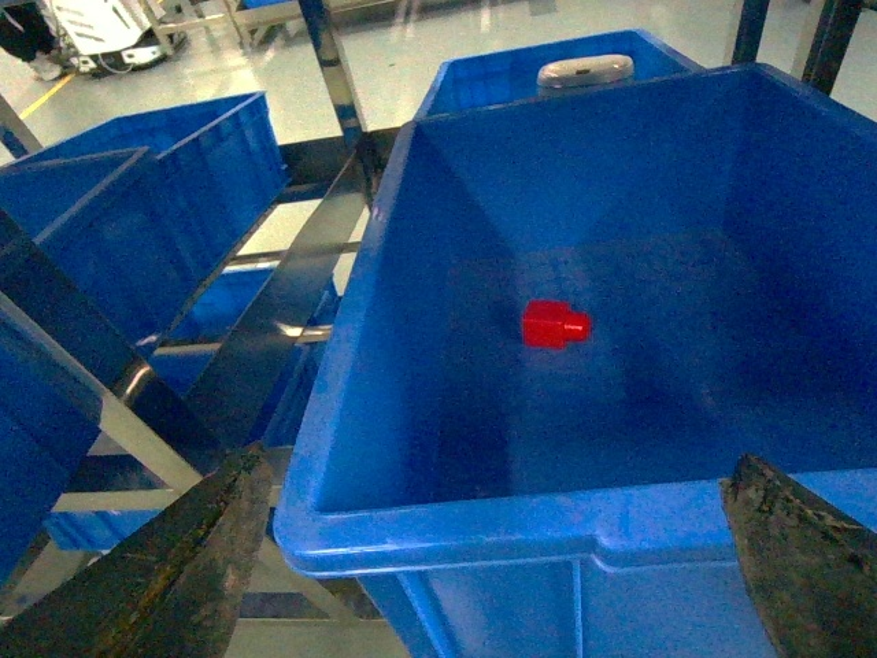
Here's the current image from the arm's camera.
Q1. How far should I advance the hand so its fingertips are level with the blue crate? A rough figure will do.
A1. The blue crate: 2in.

Q2. Say whether the red block is less than 7in from the pincer tips.
A2. No

Q3. I need to point straight at the blue crate. How much left/right, how much up/down? A rough figure will do.
A3. Roughly 0in to the left and 3in down.

